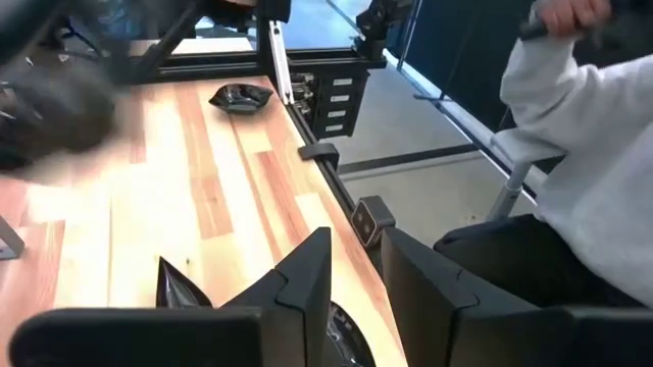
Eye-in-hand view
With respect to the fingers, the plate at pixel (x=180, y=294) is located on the left.
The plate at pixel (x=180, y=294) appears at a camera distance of 317 mm.
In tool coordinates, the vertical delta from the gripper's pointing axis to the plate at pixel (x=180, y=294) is 150 mm down.
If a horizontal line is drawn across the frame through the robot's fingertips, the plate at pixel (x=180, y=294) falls below it.
